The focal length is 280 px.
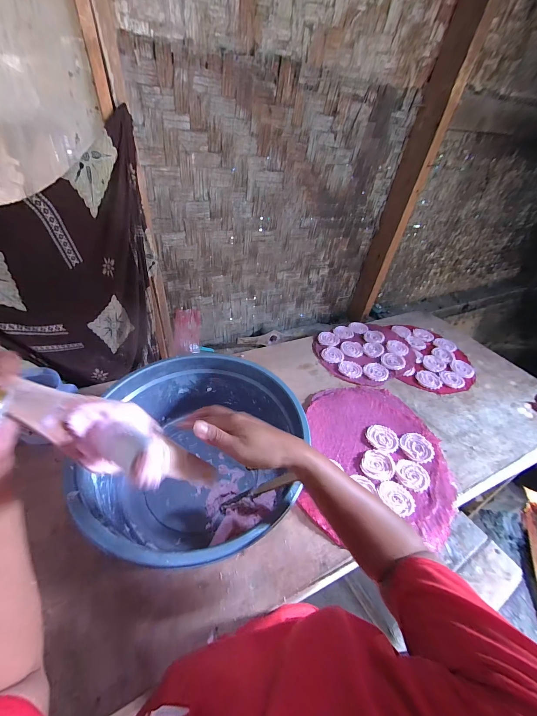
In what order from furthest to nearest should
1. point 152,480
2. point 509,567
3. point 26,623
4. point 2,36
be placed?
point 509,567
point 2,36
point 26,623
point 152,480

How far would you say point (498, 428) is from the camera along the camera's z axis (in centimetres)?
77.1

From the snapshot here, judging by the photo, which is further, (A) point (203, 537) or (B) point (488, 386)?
(B) point (488, 386)

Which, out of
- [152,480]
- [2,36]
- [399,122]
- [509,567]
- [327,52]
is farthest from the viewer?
[509,567]

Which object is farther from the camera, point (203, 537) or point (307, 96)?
point (307, 96)

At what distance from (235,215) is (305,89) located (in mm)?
338

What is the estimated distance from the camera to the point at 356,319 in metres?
1.253

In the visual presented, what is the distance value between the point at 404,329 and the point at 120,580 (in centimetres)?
111.9

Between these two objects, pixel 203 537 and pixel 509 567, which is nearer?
pixel 203 537

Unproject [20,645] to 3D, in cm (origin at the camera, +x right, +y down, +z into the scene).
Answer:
(-21.8, 25.3, 24.3)

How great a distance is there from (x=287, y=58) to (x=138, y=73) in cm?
33.1

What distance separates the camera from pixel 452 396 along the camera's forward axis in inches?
33.33

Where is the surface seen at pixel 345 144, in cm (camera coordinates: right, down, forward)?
(22.5, -62.6, 80.8)

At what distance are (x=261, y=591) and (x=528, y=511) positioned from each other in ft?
5.805

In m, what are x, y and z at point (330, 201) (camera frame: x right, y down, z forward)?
(0.206, -0.521, 0.916)

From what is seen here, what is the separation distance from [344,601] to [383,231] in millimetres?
1490

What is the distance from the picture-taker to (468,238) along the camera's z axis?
1276mm

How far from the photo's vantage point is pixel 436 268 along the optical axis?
4.418ft

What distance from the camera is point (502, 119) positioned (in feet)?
2.876

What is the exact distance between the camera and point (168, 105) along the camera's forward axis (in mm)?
608

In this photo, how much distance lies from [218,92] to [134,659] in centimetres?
106.8

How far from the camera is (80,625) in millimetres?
421

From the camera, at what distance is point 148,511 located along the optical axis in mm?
551
